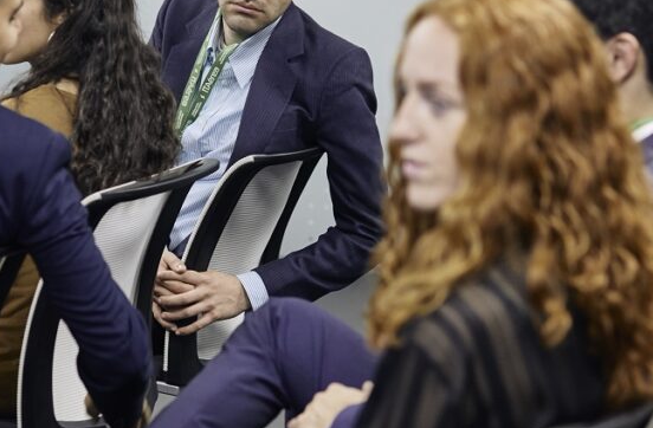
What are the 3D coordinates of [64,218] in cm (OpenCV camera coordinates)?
(-38, 1, 210)

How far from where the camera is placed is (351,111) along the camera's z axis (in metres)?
3.34

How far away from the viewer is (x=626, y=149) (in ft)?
4.88

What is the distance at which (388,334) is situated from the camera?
141cm

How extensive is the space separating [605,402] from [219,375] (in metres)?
0.73

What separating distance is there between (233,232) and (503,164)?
1.64 meters

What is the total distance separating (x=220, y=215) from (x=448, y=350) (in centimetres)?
164

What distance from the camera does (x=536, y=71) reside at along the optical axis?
4.69 ft

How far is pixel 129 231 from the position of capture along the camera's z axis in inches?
96.0

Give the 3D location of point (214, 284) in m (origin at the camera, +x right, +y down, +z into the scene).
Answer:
(-0.23, 0.14, 2.96)

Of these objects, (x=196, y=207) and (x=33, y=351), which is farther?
(x=196, y=207)

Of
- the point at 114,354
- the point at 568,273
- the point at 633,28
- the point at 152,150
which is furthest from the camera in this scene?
the point at 152,150

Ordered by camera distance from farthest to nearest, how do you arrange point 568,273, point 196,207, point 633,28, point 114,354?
point 196,207 → point 114,354 → point 633,28 → point 568,273

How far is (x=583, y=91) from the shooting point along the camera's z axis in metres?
1.45

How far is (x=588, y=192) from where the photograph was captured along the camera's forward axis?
1.44m

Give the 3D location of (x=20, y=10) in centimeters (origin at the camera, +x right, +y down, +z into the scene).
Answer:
(-54, -36, 256)

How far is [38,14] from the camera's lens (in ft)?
9.22

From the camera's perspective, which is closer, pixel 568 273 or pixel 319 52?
pixel 568 273

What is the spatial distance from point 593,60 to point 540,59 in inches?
2.9

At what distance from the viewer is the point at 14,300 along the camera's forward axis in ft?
8.25

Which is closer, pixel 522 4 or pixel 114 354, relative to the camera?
pixel 522 4

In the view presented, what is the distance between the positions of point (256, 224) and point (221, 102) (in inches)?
21.2

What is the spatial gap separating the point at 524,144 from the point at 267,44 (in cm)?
206
